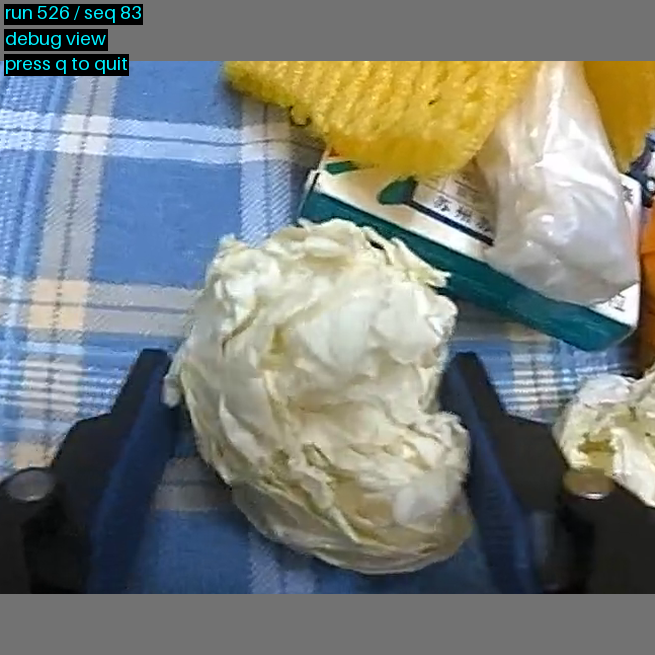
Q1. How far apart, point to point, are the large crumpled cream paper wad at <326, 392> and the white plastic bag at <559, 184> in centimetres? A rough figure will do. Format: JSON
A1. {"result_cm": 6}

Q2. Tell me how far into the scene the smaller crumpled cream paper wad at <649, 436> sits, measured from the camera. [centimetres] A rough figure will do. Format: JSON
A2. {"result_cm": 12}

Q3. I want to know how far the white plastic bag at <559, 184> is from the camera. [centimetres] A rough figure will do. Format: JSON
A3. {"result_cm": 12}

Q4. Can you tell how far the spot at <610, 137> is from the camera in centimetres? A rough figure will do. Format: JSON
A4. {"result_cm": 15}

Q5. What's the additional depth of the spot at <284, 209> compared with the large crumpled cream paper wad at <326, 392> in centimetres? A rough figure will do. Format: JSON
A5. {"result_cm": 6}

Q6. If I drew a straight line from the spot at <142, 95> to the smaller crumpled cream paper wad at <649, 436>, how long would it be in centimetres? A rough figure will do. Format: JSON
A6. {"result_cm": 15}

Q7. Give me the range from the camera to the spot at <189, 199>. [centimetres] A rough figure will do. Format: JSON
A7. {"result_cm": 15}

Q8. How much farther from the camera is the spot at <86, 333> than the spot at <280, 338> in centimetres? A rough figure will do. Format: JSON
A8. {"result_cm": 4}

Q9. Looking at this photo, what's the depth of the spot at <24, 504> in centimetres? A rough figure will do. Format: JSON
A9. {"result_cm": 8}

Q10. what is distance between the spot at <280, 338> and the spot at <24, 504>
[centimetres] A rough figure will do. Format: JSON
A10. {"result_cm": 4}

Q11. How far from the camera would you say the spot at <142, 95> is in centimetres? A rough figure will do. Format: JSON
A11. {"result_cm": 15}

